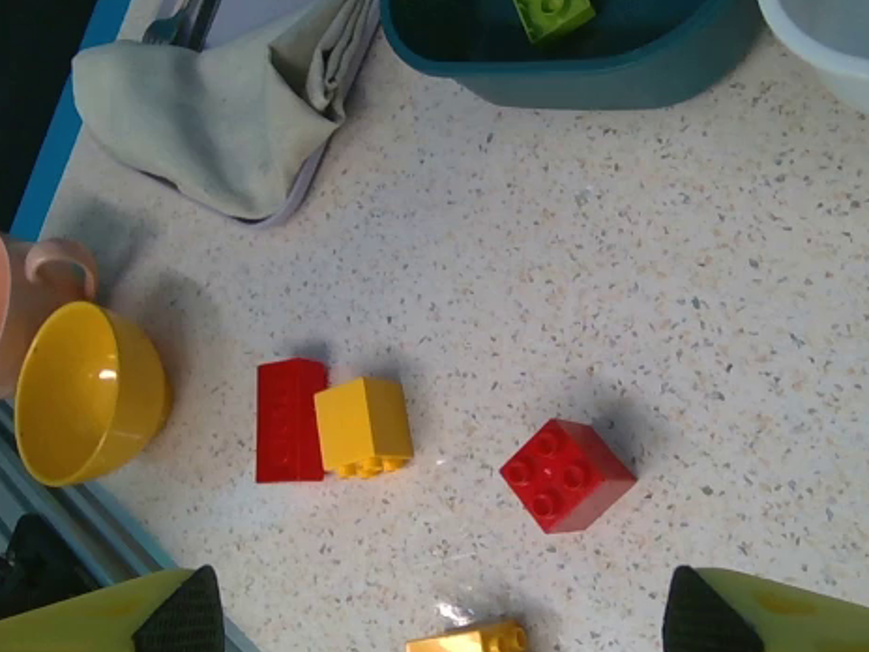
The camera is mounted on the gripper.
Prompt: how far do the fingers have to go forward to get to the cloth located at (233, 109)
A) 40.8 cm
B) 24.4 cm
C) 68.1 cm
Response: A

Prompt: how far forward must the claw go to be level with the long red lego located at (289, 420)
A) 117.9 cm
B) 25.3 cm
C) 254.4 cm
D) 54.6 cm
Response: B

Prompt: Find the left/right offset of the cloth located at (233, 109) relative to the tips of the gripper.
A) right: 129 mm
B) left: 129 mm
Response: B

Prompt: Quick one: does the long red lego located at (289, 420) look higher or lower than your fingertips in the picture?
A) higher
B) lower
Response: A

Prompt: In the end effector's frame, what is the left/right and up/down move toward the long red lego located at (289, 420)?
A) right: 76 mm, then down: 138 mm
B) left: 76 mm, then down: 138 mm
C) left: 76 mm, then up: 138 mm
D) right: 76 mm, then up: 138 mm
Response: B

